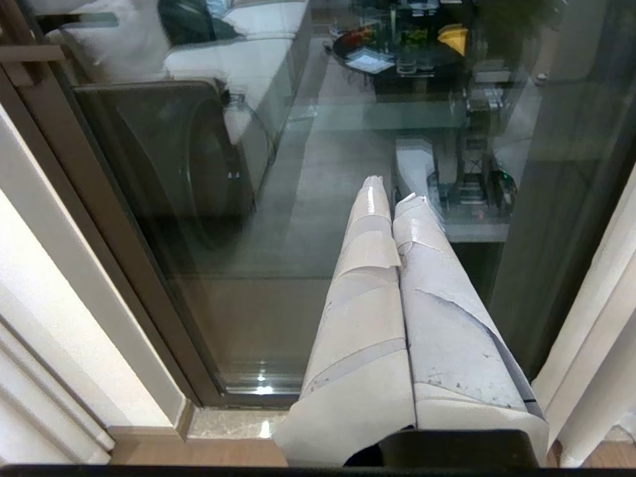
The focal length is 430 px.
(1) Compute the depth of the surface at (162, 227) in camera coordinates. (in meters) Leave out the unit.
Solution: 0.893
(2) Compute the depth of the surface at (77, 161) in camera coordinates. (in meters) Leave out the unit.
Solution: 0.758
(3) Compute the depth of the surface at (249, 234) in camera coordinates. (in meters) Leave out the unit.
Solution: 0.888
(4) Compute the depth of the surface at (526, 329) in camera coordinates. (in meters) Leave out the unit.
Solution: 0.994
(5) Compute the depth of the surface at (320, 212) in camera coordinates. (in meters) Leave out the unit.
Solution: 0.832
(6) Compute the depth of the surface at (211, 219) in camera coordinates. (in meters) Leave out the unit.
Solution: 0.871
